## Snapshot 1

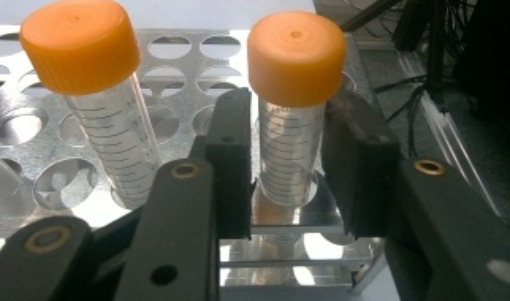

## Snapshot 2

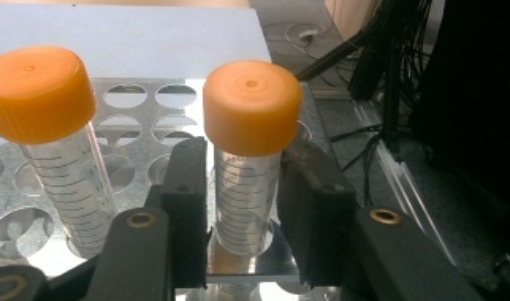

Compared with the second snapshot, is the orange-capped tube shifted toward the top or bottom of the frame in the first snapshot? top
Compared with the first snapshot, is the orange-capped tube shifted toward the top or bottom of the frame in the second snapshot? bottom
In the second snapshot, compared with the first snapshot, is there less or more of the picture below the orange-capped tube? less
